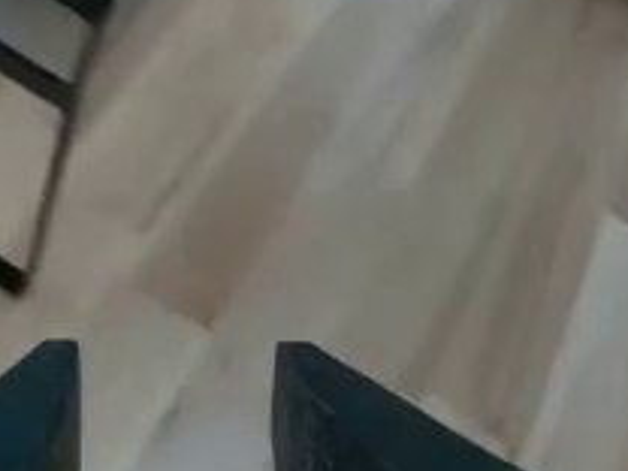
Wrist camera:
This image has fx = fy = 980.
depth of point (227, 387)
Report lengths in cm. Point (227, 387) sits 38.9 cm from the camera.
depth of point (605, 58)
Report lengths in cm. From where the picture was taken, point (605, 58) is about 57.3 cm away.
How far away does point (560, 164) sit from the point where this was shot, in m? In camera coordinates, point (560, 164) has a depth of 0.518 m.
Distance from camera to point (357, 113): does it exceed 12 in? Yes.
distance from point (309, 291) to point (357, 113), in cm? As the crow flies, point (309, 291) to point (357, 113) is 10.6 cm.
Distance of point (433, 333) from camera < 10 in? No.
